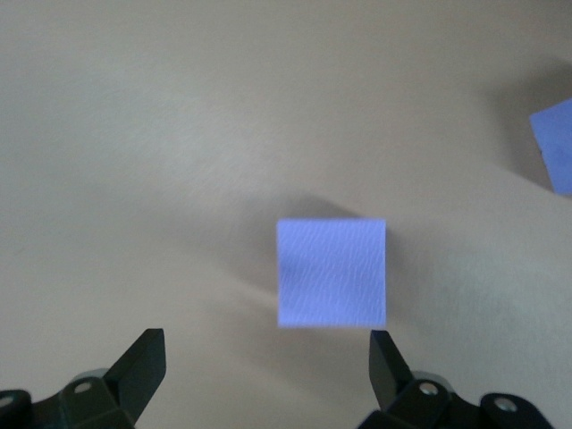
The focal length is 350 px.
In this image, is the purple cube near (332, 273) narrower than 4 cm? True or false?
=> false
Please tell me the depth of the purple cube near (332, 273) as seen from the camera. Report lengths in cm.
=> It's roughly 19 cm from the lens.
